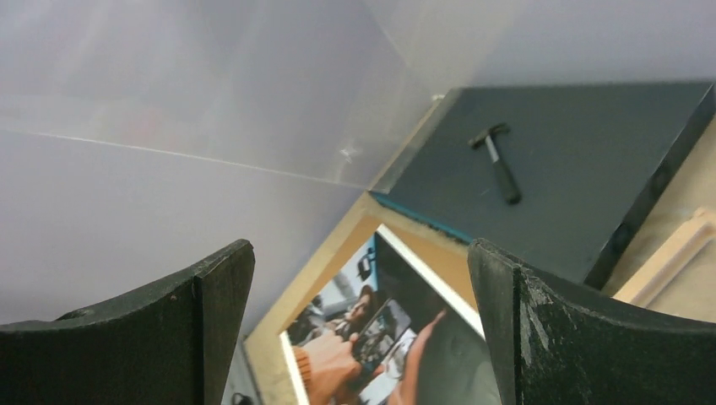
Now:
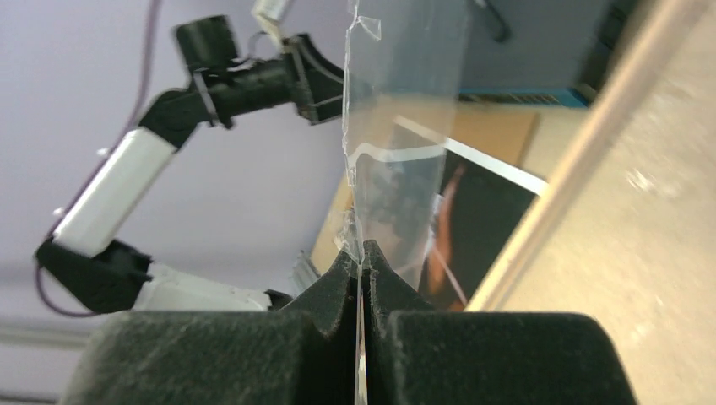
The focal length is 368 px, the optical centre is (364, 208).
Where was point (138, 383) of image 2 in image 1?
on the gripper
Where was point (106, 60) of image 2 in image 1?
[93, 80]
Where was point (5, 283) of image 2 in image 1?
out of view
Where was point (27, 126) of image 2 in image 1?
out of view
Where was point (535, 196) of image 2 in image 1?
hidden
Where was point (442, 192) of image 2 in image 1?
[418, 331]
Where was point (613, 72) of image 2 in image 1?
[614, 277]
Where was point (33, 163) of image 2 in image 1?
out of view
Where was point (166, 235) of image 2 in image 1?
[86, 281]
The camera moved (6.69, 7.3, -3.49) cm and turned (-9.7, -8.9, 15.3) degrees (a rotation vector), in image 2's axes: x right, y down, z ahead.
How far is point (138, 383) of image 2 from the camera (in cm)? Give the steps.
Same point in image 1: it moves with the camera, so can't triangulate
Depth by eye ≈ 3.0 cm
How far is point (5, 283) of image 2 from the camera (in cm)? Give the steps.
Same point in image 1: out of view, so can't triangulate
Depth by eye ≈ 71.6 cm
